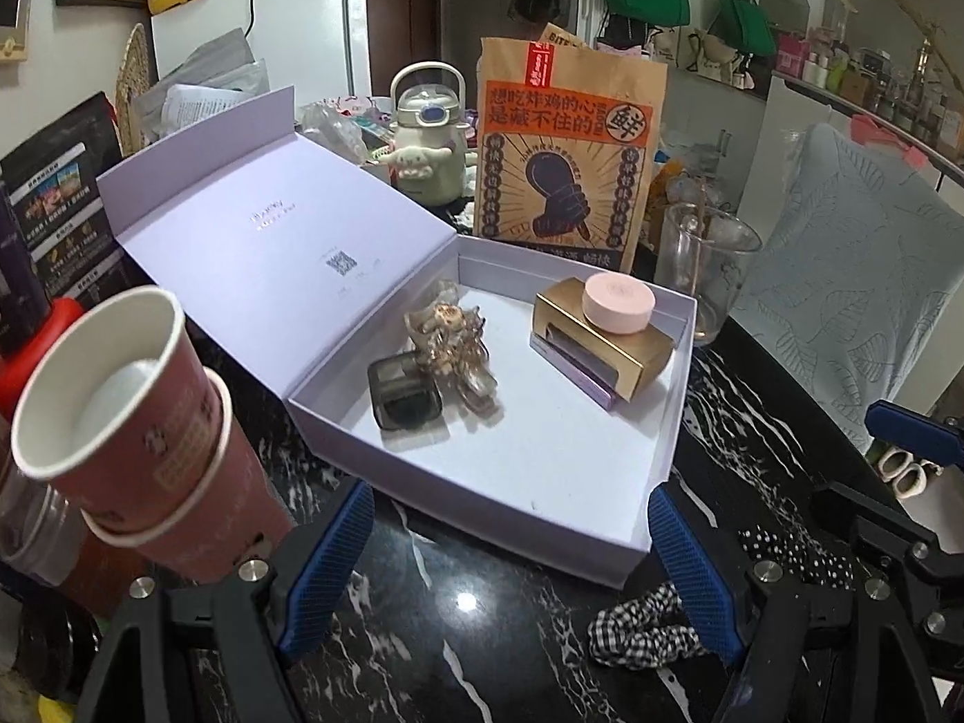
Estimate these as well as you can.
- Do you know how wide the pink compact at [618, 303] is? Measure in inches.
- 1.9 in.
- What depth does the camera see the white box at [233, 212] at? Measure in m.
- 0.276 m.
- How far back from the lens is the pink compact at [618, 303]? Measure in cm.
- 27.2 cm.
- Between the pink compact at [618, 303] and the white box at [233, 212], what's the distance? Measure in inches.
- 12.1 in.
